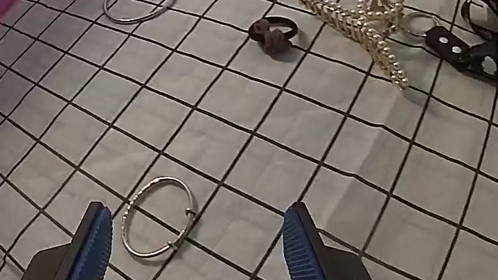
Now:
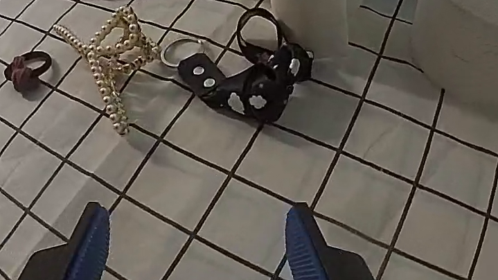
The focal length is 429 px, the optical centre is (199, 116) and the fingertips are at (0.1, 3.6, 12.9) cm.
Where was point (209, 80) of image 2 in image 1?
[455, 47]
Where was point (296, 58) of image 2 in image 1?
out of view
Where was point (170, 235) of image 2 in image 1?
[460, 172]
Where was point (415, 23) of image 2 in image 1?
out of view
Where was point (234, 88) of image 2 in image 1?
[486, 53]
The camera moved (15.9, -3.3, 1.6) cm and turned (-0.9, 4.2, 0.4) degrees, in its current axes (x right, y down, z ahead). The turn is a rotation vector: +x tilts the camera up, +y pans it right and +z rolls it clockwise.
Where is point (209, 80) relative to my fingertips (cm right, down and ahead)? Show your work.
Match in image 1: (455, 47)
Lens distortion: too large to triangulate
Estimated depth ≈ 26.4 cm
Right of the camera = (x − centre x) × depth ÷ focal length = (209 − 199) × 26.4 ÷ 429 = 0.6 cm
Down from the camera = (y − centre y) × depth ÷ focal length = (80 − 116) × 26.4 ÷ 429 = -2.2 cm
From the fingertips = (right, down, depth) − fingertips = (0.6, -2.2, 26.4) − (0.1, 3.6, 12.9) = (0.5, -5.8, 13.5) cm
Would the fingertips close on that exact spot? no
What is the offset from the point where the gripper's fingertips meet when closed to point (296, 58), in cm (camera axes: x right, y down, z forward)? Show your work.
Match in image 1: out of view, so can't triangulate
Estimated depth ≈ 24.0 cm
Right of the camera ≈ 5.6 cm
Down from the camera ≈ -3.3 cm
From the fingertips = (right, down, depth) − fingertips = (5.6, -3.3, 24.0) − (0.1, 3.6, 12.9) = (5.5, -6.9, 11.1) cm
Would the fingertips close on that exact spot? no
